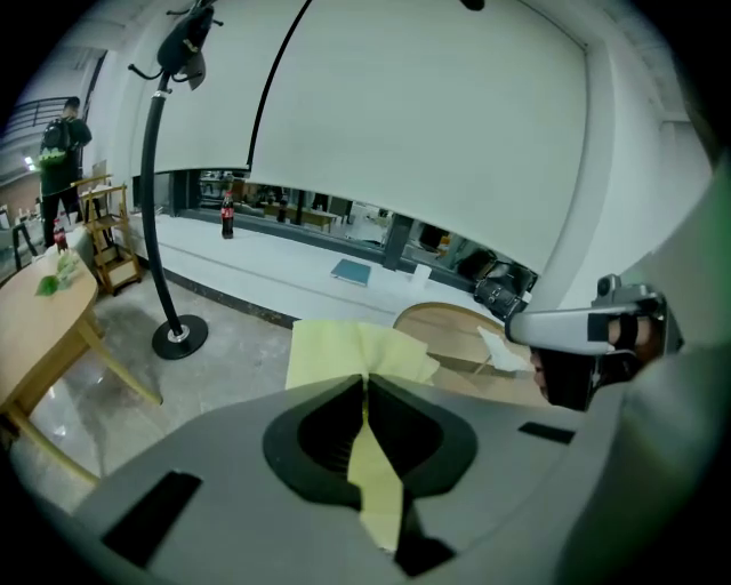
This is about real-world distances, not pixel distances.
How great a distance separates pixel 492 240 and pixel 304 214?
1.73 meters

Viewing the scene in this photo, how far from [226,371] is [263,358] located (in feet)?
0.54

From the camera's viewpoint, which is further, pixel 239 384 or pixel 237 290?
pixel 237 290

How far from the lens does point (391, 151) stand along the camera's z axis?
601mm

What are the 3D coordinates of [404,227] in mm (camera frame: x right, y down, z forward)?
(198, -311, 794)

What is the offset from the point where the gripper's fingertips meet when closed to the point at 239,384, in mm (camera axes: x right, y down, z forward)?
(-488, 302, 424)

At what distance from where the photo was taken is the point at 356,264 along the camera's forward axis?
830mm

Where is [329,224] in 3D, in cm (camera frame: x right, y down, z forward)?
(-42.7, -84.1, 203.9)

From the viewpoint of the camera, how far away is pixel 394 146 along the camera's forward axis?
59.1cm

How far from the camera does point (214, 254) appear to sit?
0.70m

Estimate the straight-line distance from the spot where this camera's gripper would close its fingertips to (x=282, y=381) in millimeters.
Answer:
675

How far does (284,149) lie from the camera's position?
0.62 m

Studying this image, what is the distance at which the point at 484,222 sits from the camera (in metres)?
0.68

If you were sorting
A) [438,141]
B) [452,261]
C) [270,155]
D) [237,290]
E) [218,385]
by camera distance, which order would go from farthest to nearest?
[452,261]
[237,290]
[270,155]
[438,141]
[218,385]

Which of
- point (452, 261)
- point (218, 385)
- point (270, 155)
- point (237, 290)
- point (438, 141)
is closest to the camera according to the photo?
point (218, 385)

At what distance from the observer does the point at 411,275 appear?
3.003 feet

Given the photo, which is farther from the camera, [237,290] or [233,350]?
[237,290]

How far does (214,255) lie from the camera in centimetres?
70.2

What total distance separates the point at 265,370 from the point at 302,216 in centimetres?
146.0

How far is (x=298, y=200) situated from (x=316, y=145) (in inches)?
38.95

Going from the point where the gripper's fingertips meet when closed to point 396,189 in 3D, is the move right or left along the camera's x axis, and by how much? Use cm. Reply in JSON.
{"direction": "right", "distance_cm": 13.3}

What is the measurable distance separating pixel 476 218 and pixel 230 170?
50.07 inches

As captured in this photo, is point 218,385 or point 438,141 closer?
point 218,385

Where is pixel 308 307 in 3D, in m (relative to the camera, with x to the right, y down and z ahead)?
(-0.254, 0.073, 0.774)

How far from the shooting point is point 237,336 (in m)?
0.71

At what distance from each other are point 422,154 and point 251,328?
3.709ft

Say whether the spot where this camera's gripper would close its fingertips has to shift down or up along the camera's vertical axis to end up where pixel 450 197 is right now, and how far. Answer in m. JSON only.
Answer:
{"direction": "up", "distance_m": 0.473}
